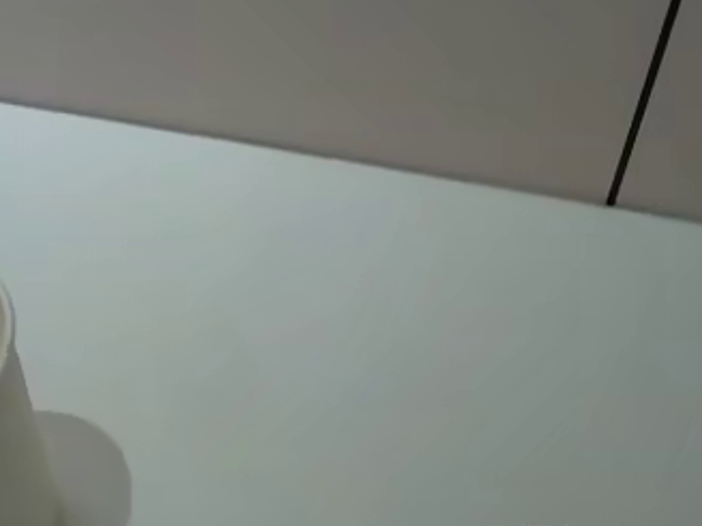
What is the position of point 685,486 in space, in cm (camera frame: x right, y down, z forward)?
(14.1, 9.5, 35.3)

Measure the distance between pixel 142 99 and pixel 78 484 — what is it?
0.235m

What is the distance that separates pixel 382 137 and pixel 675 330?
0.181 meters

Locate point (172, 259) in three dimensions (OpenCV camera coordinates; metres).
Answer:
(-0.091, -0.001, 0.430)

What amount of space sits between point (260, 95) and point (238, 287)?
0.114 metres

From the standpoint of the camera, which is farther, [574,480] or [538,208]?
[538,208]

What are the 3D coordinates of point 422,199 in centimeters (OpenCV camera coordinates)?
(3.9, -3.4, 46.2)

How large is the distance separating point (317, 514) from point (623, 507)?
12.7 centimetres

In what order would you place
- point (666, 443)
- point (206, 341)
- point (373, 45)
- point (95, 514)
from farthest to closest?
point (373, 45) → point (206, 341) → point (666, 443) → point (95, 514)

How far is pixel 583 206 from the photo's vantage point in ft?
1.502

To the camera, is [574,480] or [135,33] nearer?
[574,480]

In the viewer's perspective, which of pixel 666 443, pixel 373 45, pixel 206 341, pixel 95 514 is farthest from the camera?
pixel 373 45

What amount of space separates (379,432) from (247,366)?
6.9cm

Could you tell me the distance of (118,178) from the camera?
47.0 cm

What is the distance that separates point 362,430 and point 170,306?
0.115 metres

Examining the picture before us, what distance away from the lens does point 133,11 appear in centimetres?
44.6

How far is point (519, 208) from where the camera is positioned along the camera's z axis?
45.8 cm

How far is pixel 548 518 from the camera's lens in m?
0.341

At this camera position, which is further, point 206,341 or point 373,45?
point 373,45

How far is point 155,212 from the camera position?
0.452 metres

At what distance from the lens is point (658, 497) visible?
1.147 feet

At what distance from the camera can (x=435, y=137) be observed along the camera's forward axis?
458mm

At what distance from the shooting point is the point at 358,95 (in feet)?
1.478
